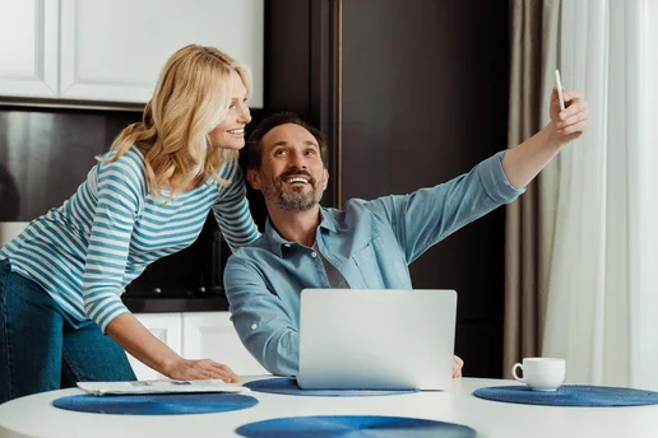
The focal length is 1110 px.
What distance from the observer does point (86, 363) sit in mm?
2289

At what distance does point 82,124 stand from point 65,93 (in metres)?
0.38

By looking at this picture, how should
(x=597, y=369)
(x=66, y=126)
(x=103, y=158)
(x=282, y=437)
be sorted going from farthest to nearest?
(x=66, y=126) → (x=597, y=369) → (x=103, y=158) → (x=282, y=437)

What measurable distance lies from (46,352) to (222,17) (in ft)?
5.88

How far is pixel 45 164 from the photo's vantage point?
3872 millimetres

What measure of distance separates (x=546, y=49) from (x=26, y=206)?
1847mm

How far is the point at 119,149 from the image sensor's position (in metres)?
2.11

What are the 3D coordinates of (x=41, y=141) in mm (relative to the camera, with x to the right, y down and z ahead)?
(-1008, -271, 3872)

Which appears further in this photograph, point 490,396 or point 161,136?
point 161,136

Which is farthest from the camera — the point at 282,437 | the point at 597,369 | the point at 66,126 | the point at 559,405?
the point at 66,126

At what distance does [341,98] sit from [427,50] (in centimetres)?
38

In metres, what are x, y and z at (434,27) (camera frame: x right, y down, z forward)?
(0.35, -0.65, 3.71)

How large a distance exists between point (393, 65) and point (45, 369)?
6.01ft

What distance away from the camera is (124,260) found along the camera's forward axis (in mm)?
2039

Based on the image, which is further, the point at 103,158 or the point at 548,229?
the point at 548,229

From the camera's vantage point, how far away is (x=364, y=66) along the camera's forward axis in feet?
11.8

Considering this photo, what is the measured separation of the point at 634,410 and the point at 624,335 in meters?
1.80

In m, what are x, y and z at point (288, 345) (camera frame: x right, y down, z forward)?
(-0.07, 0.23, 2.02)

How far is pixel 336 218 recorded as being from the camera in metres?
2.38

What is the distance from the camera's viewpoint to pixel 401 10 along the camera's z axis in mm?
3661

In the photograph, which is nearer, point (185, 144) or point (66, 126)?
point (185, 144)

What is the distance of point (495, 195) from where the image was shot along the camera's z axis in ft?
7.58

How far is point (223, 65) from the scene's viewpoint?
2.25 m
